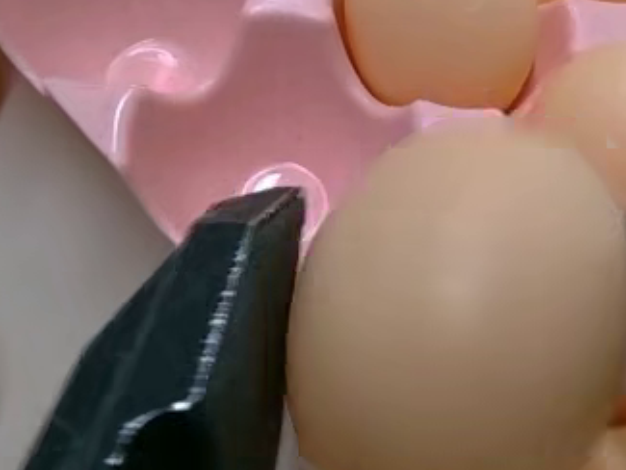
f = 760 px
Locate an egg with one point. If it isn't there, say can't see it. (x=461, y=313)
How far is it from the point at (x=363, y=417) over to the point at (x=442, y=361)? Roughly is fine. Taking depth into account, the point at (x=363, y=417) and the point at (x=442, y=361) are 0.01 meters apart.
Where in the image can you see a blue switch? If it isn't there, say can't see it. can't see it
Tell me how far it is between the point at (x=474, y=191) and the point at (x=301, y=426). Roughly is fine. The 3D distance between the point at (x=474, y=191) and the point at (x=301, y=426) comes to 0.03 meters.
